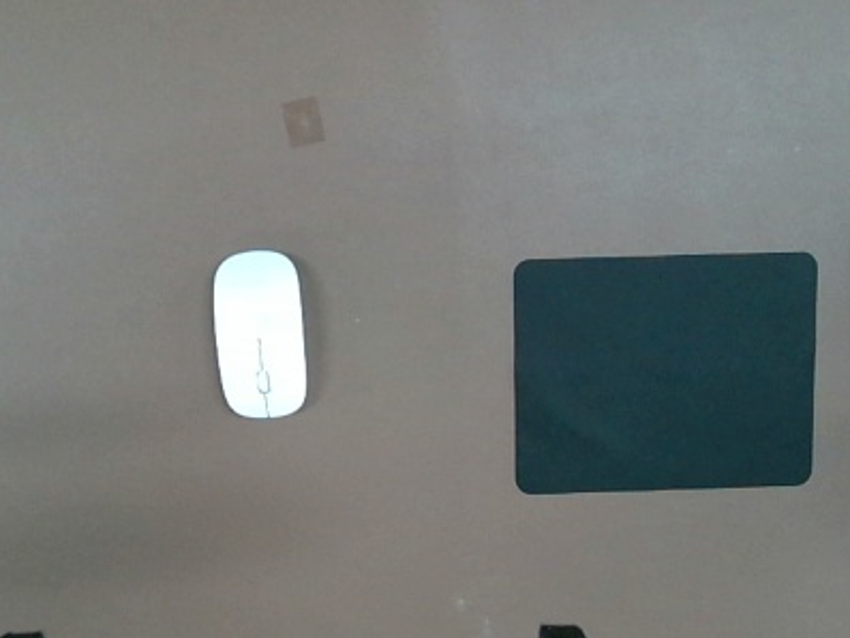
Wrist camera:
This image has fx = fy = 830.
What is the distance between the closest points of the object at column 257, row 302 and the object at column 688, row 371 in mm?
~141 mm
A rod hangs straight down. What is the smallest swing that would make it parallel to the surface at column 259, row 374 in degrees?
~89°
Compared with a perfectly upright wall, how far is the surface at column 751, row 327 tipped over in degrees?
~89°
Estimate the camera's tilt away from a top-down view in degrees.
~7°
